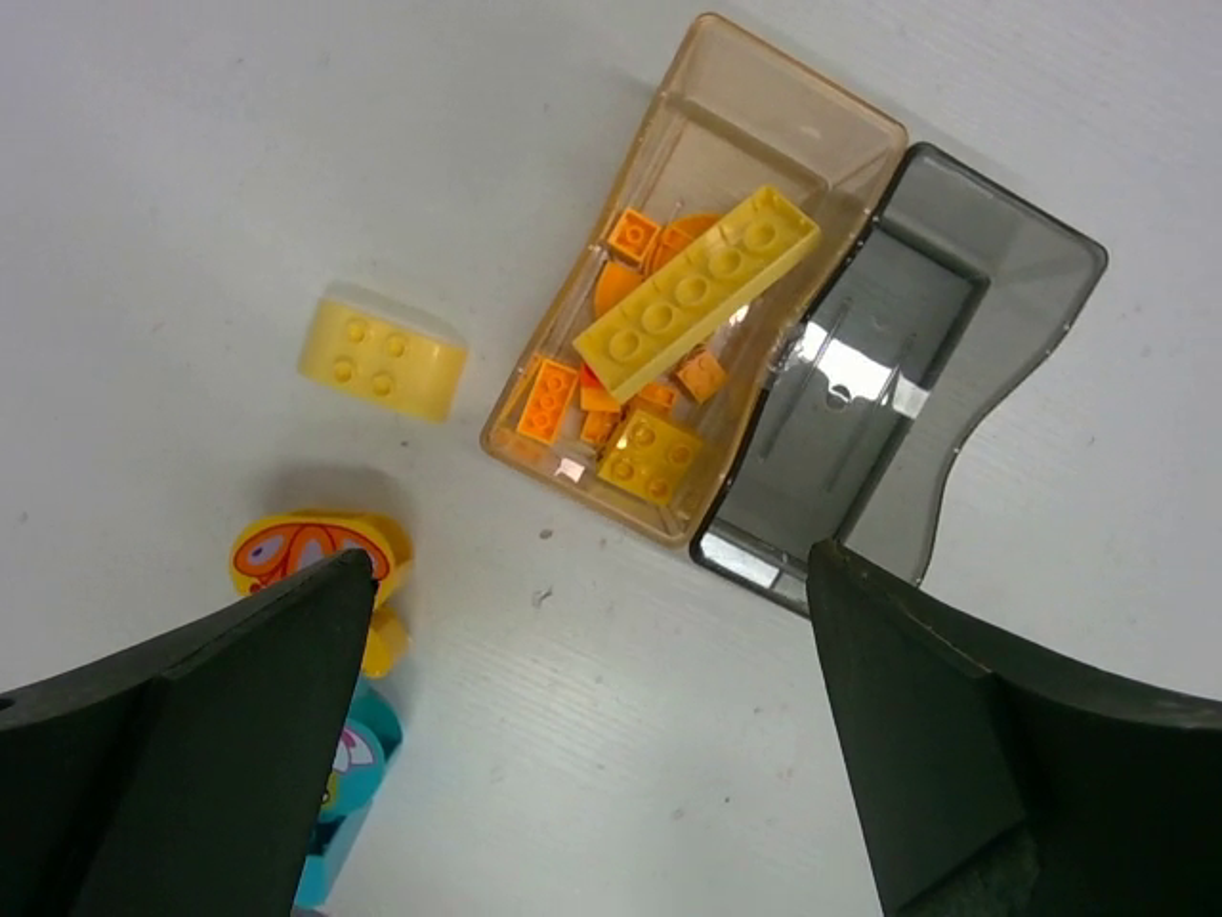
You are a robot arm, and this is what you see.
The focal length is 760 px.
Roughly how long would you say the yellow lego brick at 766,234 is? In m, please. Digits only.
0.096
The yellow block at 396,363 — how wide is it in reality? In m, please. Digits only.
0.059
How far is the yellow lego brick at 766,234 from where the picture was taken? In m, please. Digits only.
0.282
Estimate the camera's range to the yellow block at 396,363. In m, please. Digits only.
0.293
